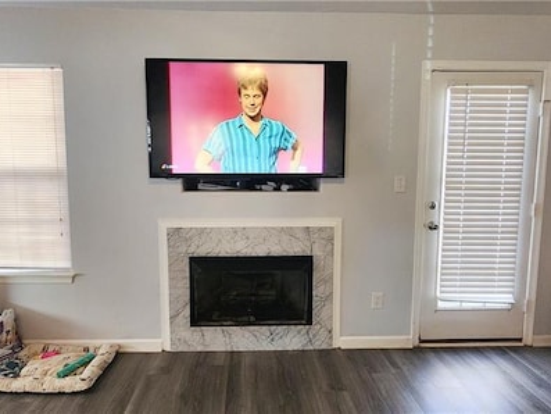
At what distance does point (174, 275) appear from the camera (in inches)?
112

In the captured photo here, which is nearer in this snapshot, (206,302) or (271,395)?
(271,395)

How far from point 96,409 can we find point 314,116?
220cm

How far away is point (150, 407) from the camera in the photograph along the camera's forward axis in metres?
2.22

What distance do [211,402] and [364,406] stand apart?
86 cm

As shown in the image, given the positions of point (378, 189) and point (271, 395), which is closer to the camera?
point (271, 395)

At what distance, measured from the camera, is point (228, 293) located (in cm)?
292

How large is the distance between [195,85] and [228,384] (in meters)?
1.91

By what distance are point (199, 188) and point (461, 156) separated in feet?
6.02

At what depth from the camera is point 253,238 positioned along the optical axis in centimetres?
285

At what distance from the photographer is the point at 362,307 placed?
2987 millimetres

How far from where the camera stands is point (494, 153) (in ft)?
9.46

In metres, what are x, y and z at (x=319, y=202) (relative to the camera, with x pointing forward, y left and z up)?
(2.87, -0.31, 0.03)

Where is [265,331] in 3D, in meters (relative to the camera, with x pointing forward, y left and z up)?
(2.92, 0.07, -0.89)

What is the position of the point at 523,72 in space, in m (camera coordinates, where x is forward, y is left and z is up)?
(2.84, -1.68, 0.91)

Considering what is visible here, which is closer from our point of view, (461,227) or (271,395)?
(271,395)

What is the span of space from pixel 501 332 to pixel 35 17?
3.92m

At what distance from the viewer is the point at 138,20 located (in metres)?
2.63

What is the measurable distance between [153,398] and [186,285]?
2.53 feet

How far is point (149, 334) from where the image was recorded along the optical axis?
2889 mm

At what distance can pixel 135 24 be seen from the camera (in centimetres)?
263
